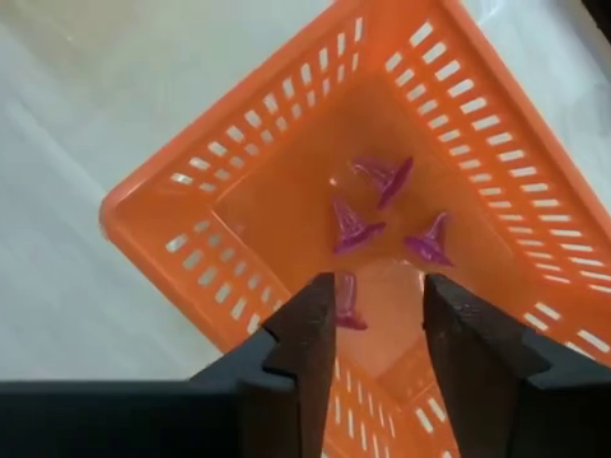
The orange basket seen at <387, 84> lies roughly 9.3 cm from the fingertips.
